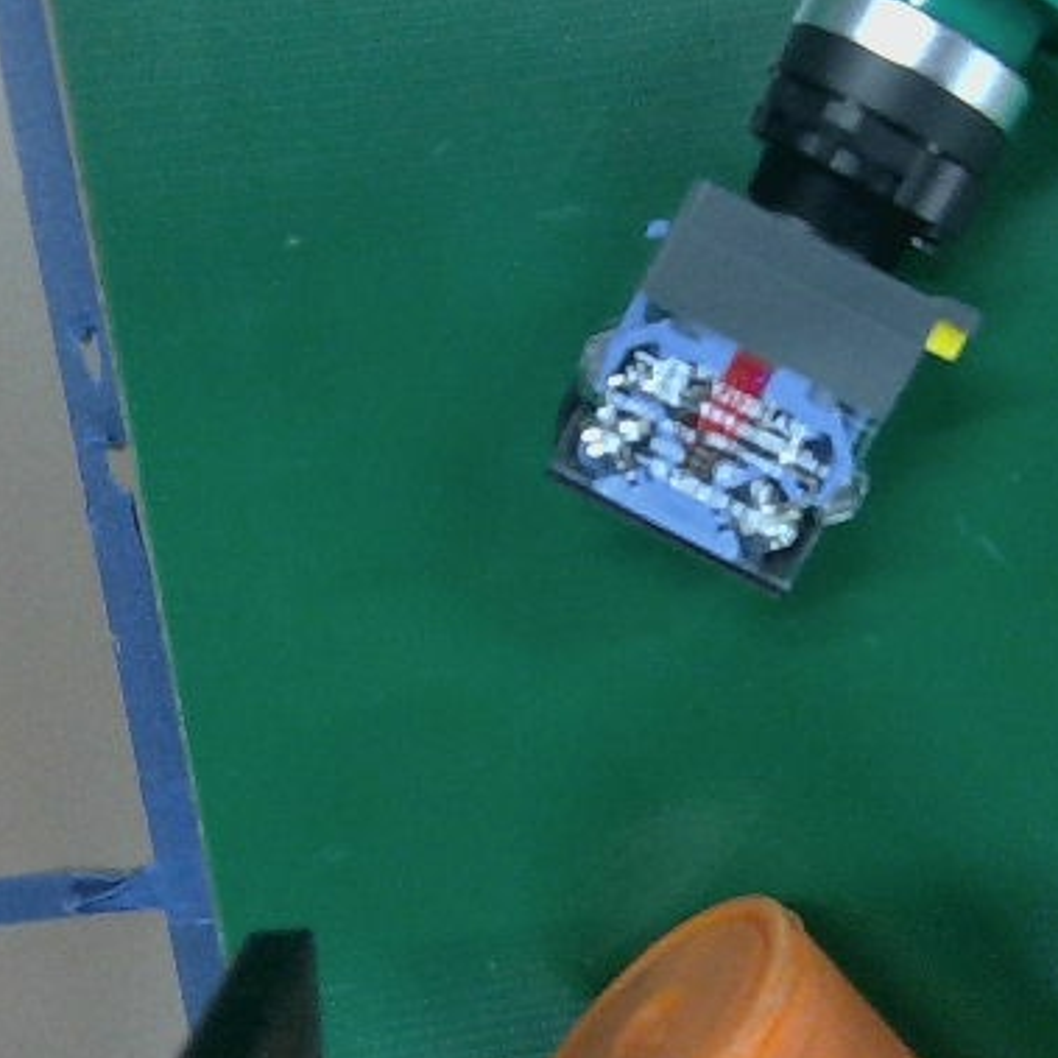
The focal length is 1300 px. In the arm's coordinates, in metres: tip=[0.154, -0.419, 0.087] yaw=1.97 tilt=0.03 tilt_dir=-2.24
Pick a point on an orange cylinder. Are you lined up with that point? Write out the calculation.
Orange cylinder: at (755, 1045)
Where the gripper would land: (697, 895)
Gap right in the picture ≈ 0.006 m
Gap up in the picture ≈ -0.007 m
Picture right, in the arm's axes = (cos(yaw), sin(yaw)) = (cos(1.97), sin(1.97)) = (-0.389, 0.921)
Picture up, in the arm's axes = (-sin(yaw), cos(yaw)) = (-0.921, -0.389)
Move = gap right × picture right + gap up × picture up = 0.006 × (-0.389, 0.921) + (-0.007) × (-0.921, -0.389) = (0.004, 0.008) m
Goal = tip + move = (0.154, -0.419) + (0.004, 0.008) = (0.158, -0.411) m
Distance to move = √(0.004² + 0.008²) = 0.009 m
Lined up (within 0.02 m)? 0.009 < 0.02, so yes
